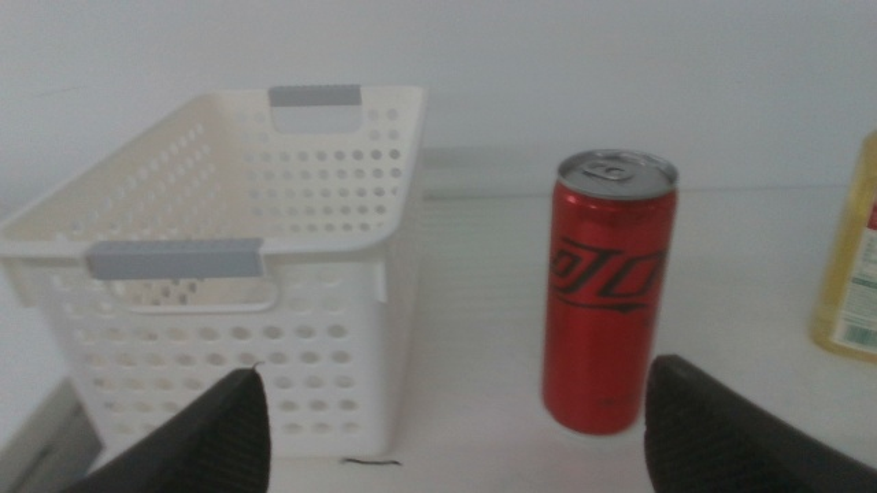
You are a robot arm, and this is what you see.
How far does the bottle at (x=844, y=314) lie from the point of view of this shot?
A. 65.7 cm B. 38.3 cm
B. 38.3 cm
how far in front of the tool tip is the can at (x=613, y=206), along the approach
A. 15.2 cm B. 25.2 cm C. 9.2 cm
A. 15.2 cm
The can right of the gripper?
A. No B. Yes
B. Yes
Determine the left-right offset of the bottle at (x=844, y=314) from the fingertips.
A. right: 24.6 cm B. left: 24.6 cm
A. right: 24.6 cm
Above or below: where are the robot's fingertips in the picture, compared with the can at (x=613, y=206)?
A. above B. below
B. below
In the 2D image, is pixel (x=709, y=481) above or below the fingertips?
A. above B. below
B. below
